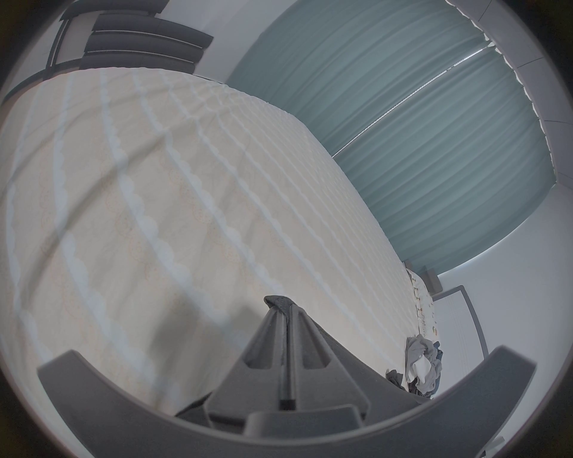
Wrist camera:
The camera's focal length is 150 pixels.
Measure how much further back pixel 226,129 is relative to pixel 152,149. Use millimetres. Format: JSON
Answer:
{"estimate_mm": 144}
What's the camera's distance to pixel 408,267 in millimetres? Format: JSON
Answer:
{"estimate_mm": 1331}
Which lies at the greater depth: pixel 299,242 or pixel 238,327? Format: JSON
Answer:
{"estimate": "pixel 299,242"}
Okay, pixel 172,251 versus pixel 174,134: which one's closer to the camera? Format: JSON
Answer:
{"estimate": "pixel 172,251"}
